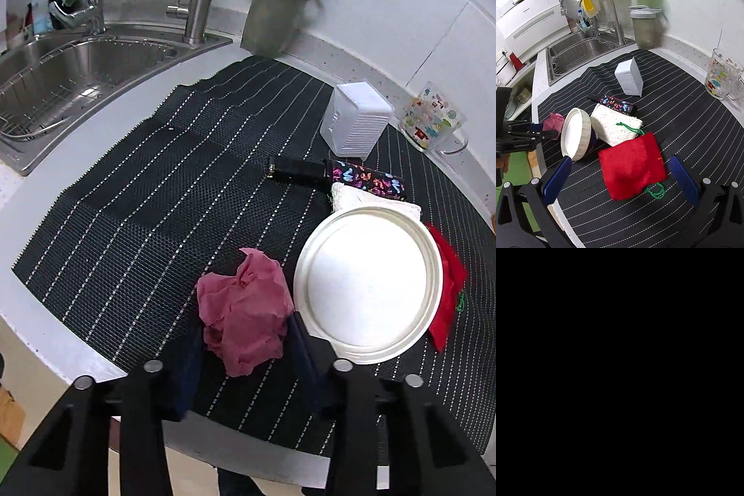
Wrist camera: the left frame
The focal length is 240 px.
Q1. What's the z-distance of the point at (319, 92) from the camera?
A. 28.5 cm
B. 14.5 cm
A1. A. 28.5 cm

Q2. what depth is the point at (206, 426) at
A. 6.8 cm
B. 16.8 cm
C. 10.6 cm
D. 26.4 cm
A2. C. 10.6 cm

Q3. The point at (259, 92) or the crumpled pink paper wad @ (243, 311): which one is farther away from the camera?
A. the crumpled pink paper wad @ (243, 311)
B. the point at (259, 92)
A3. B. the point at (259, 92)

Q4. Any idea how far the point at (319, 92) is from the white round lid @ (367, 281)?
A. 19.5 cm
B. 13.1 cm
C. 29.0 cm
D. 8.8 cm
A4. C. 29.0 cm

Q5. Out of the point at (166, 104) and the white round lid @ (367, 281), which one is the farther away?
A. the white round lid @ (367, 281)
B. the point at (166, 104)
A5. B. the point at (166, 104)

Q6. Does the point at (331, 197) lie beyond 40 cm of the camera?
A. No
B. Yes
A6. A. No

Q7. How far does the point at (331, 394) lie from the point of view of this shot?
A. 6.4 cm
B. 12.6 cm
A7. A. 6.4 cm

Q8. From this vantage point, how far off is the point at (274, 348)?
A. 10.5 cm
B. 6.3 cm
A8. A. 10.5 cm

